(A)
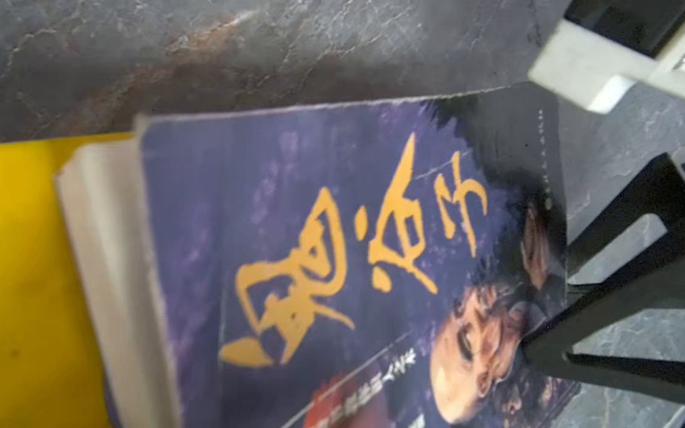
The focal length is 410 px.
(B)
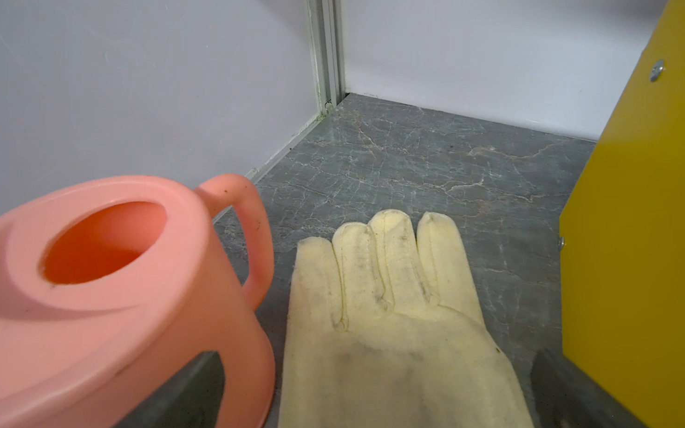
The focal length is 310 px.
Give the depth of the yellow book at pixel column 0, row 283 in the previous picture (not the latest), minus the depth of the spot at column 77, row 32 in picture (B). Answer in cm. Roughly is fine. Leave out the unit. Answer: -15
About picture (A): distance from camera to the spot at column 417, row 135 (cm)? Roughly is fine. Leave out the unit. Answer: 14
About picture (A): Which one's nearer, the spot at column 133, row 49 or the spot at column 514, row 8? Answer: spot at column 133, row 49
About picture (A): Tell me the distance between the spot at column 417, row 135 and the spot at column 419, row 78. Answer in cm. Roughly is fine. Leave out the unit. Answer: 8
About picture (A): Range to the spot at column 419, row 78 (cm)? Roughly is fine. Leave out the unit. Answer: 21
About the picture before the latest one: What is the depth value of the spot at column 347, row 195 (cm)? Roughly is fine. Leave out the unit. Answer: 11
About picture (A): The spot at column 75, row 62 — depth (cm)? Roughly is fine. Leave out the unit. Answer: 13
